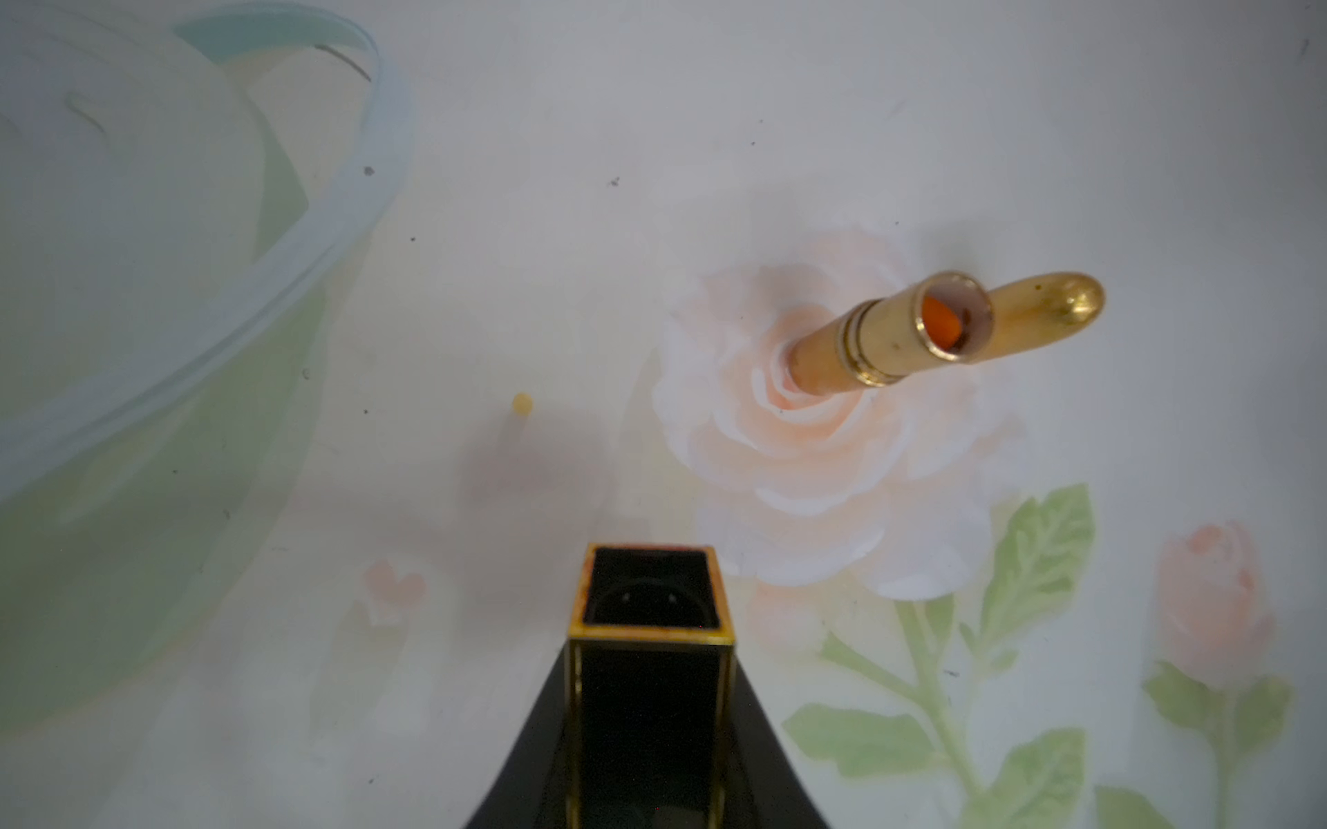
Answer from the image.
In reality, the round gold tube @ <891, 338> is 1.7 cm wide.
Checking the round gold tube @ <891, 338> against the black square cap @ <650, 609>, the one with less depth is the black square cap.
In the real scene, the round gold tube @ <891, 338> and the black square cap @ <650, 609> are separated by 6.9 cm, point to point.
